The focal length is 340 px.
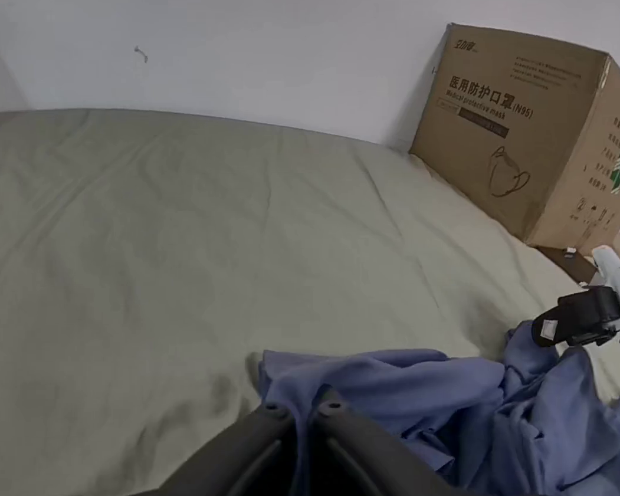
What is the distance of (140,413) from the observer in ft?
0.65

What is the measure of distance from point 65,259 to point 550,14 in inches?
67.16

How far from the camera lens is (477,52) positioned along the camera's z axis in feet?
2.71

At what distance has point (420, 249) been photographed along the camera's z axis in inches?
19.93

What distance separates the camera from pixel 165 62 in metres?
0.79

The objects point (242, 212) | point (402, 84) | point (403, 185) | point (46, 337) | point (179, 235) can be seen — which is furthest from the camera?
point (402, 84)

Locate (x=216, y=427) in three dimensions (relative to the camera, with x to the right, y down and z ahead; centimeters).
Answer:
(-6.4, 12.5, 20.7)

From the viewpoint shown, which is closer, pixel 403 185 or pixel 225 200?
pixel 225 200

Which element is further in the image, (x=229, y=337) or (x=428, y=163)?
(x=428, y=163)

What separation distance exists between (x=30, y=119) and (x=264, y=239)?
77.2cm

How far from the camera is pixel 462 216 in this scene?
2.307 feet

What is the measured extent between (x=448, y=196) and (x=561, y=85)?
1.326 feet

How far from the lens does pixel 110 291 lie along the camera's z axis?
28.2 cm

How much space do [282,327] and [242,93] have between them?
82.3 cm

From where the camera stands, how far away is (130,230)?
0.37 metres

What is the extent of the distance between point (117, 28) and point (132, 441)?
983 mm

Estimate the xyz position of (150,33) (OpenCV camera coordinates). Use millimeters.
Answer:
(-433, -591, 733)

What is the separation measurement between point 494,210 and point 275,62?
28.92 inches

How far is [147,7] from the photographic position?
2.250 feet

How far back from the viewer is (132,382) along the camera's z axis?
0.706 feet

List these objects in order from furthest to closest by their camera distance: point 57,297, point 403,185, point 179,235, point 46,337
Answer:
point 403,185
point 179,235
point 57,297
point 46,337

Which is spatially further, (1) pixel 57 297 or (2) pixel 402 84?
(2) pixel 402 84

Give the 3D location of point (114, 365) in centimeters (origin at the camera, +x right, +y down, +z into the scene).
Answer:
(-15.1, 9.2, 22.1)
